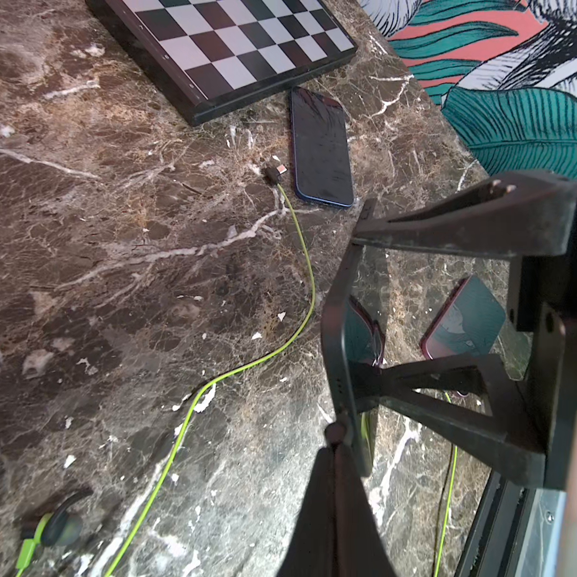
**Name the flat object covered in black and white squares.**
It is a chessboard.

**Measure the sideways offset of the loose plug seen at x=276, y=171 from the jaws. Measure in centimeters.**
5.9cm left

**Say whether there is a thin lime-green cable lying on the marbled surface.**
Yes, a thin lime-green cable lies on the marbled surface.

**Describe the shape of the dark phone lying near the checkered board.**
The phone is a rectangle with rounded corners.

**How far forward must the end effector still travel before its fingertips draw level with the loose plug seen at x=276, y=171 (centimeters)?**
28.0cm

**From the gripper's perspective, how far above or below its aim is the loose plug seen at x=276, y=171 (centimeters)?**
3.1cm up

